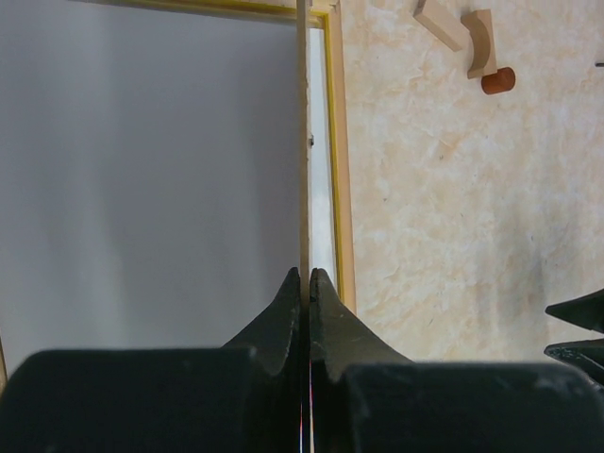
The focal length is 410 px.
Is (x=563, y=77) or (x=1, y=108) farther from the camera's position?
(x=563, y=77)

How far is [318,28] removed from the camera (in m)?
0.405

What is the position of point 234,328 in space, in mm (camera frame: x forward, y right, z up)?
(403, -66, -101)

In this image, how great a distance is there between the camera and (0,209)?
0.308 m

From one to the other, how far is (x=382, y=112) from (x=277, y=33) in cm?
14.4

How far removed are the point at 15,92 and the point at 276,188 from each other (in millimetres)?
223

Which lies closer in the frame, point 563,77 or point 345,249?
point 345,249

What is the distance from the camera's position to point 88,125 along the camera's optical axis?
329mm

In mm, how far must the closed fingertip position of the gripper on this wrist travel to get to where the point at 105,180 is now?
258

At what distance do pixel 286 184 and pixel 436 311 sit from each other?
27.0 cm

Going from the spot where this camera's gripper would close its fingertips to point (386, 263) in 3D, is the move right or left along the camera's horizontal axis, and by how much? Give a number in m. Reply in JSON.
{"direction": "right", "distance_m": 0.097}

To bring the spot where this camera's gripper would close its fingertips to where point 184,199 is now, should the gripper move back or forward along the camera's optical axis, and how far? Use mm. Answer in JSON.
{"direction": "forward", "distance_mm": 220}

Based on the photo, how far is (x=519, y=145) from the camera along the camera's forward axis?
1.871ft

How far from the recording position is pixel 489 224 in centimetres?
55.7

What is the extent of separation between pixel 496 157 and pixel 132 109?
1.505 ft

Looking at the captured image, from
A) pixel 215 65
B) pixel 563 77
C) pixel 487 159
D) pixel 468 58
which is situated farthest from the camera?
pixel 563 77

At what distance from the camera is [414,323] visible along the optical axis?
1.677ft

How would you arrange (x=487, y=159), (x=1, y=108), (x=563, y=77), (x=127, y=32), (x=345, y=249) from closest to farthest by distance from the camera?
(x=1, y=108) < (x=127, y=32) < (x=345, y=249) < (x=487, y=159) < (x=563, y=77)

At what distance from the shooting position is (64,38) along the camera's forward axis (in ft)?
1.036

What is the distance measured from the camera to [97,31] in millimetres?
325

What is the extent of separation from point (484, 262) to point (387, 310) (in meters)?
0.175

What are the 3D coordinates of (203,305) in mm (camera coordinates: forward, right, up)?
(386, -93, -74)

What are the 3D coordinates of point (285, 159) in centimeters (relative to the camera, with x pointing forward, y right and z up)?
(41.0, -1.6, 6.7)

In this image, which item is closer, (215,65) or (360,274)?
(215,65)

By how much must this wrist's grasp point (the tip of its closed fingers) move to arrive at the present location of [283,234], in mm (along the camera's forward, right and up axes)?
(267, -21, 11)

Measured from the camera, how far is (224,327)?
39.8cm

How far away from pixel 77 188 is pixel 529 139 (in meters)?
0.576
